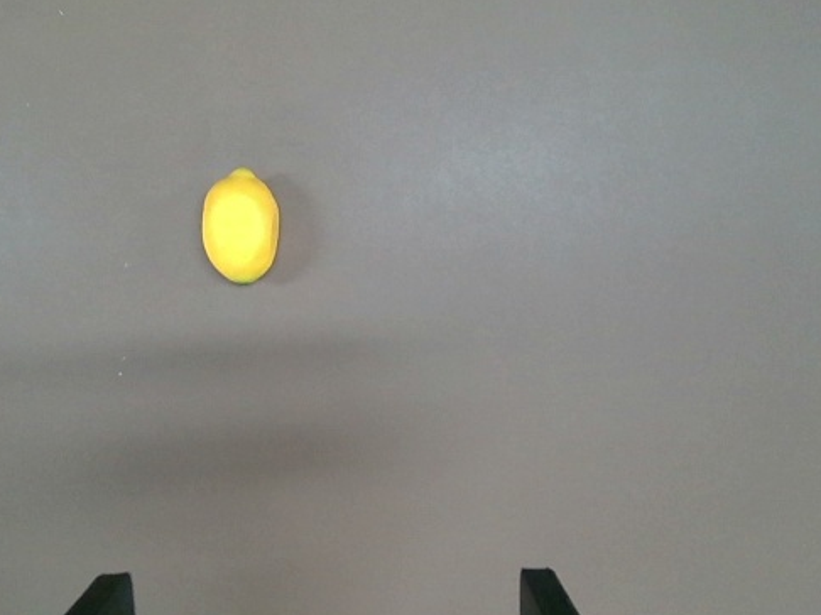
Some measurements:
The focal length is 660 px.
- How broad is the yellow lemon (centimetres)? Roughly is fine. Number only.
= 6
- Need depth of the yellow lemon from the camera. [centimetres] Roughly is fine. Number only.
= 51
- So how long's the yellow lemon (centimetres)? Roughly is fine. Number only.
= 9
